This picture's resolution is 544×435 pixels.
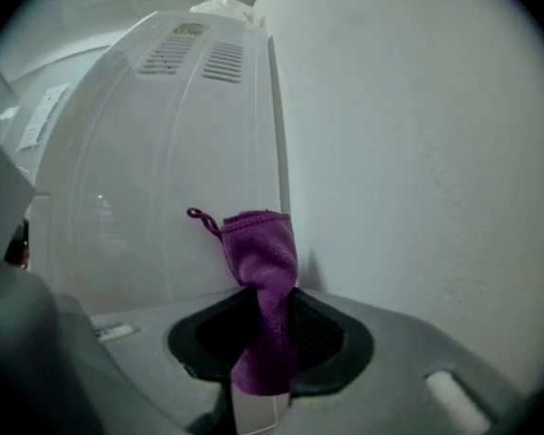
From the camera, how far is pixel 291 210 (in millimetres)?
155

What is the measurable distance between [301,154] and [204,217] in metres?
0.121

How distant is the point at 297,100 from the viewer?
15.3 cm

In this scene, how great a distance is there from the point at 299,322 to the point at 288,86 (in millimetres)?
273

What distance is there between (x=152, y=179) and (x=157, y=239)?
0.051 m

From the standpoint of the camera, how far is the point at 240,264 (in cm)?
10.3

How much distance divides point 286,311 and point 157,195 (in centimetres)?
13.6

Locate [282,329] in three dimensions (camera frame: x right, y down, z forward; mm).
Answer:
(7, 80, 88)

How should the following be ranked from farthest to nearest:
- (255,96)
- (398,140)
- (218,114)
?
(255,96)
(218,114)
(398,140)

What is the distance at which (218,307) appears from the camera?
0.214ft

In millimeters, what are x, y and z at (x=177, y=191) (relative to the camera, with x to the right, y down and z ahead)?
(-80, -22, 109)

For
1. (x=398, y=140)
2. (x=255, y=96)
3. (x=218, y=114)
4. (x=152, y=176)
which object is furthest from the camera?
(x=255, y=96)

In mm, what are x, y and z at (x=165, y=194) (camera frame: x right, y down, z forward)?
(-89, -19, 104)

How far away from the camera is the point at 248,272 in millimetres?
100

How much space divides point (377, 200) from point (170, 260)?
0.170 meters

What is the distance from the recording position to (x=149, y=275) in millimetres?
92

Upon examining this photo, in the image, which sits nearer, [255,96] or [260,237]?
[260,237]

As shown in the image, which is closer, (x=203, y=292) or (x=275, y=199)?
(x=203, y=292)

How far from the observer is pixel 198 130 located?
0.121 meters

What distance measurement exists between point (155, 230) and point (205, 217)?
0.144 feet

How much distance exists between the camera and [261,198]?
0.467 ft

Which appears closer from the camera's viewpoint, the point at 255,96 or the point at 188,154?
the point at 188,154

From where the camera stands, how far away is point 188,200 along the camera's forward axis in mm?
113
